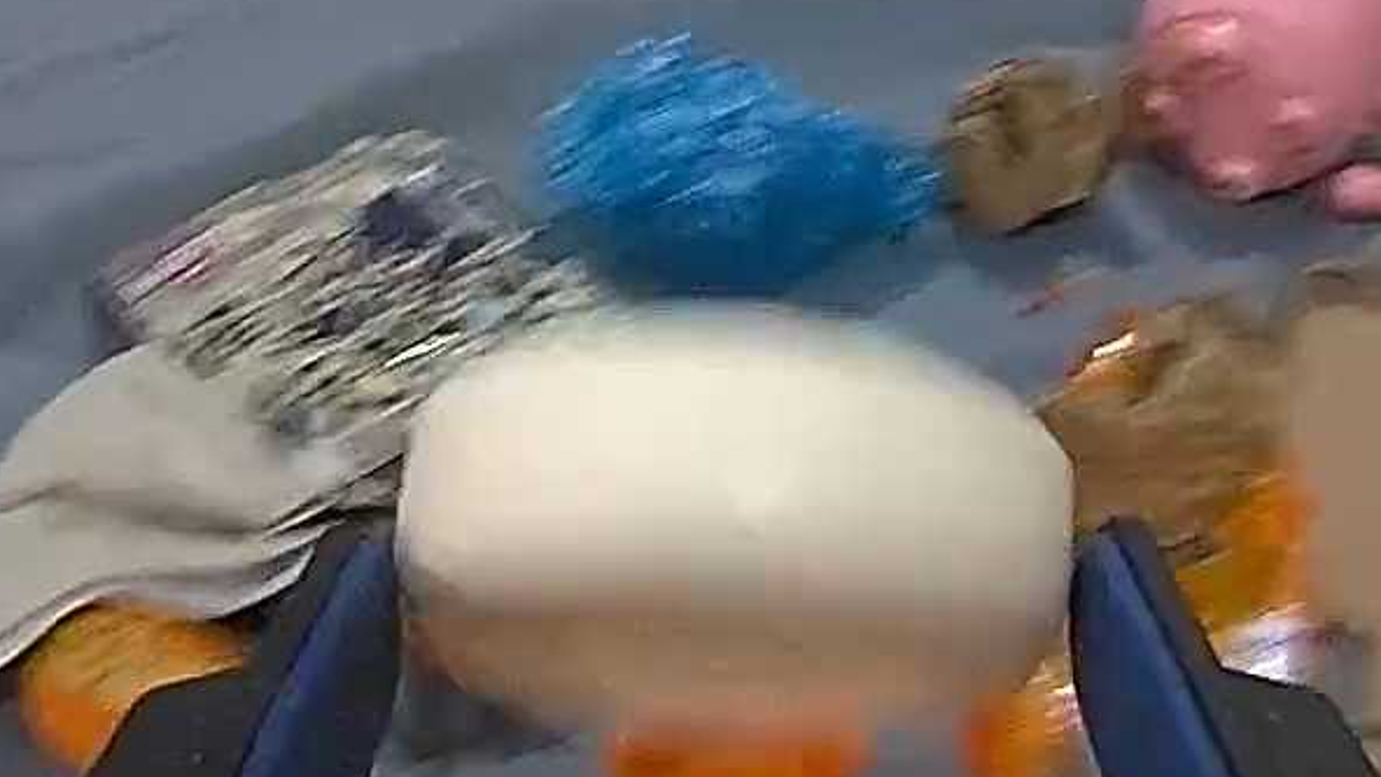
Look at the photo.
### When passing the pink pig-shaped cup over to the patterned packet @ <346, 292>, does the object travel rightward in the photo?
No

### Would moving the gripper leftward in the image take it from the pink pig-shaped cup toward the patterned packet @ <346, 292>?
Yes

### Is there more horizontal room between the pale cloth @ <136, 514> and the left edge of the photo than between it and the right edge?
No

